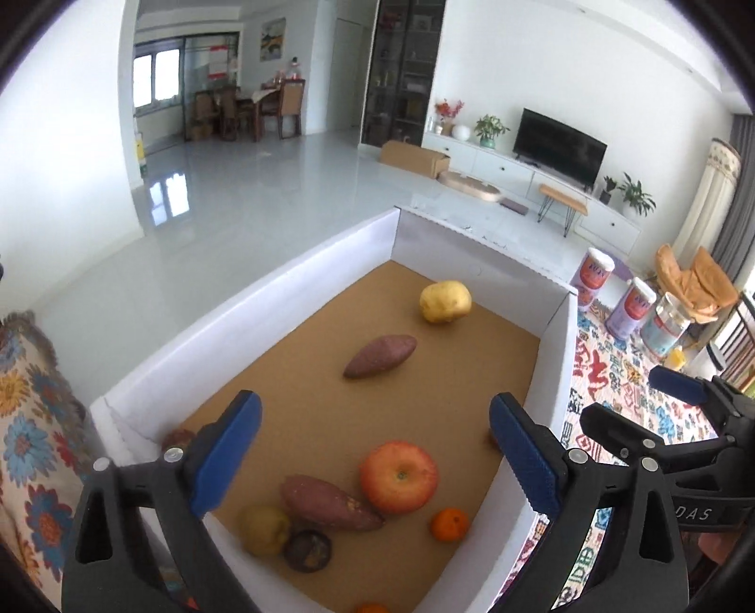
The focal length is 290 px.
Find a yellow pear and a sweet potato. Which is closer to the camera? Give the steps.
Yellow pear: at (445, 301), depth ≈ 36.7 cm
Sweet potato: at (380, 356), depth ≈ 30.7 cm
Comparison: 30.7 < 36.7
Closer: sweet potato
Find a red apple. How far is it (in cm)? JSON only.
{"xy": [399, 476], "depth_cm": 19.8}
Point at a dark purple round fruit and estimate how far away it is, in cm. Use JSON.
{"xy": [308, 550], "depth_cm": 16.3}
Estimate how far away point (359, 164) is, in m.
2.62
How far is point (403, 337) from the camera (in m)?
0.32
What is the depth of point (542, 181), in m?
2.16
